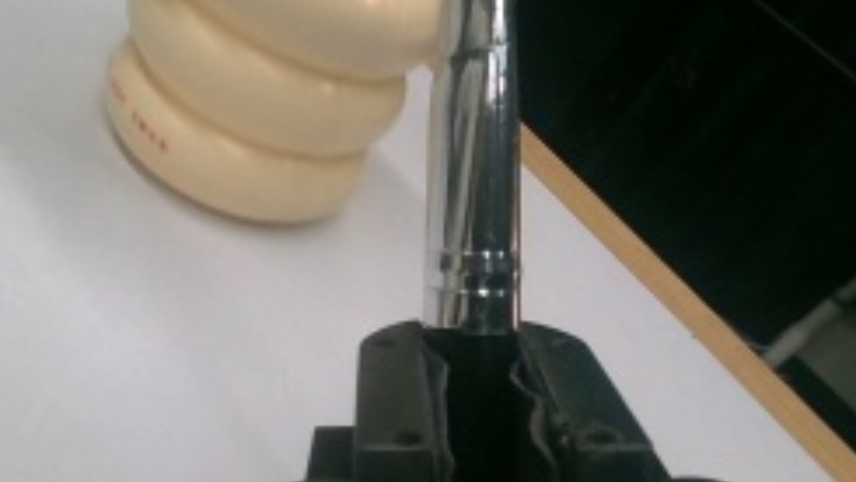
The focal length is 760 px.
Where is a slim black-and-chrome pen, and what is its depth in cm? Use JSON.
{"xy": [469, 144], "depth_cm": 10.2}
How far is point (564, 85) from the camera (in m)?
1.52
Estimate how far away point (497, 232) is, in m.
0.10
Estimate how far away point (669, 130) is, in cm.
166.4
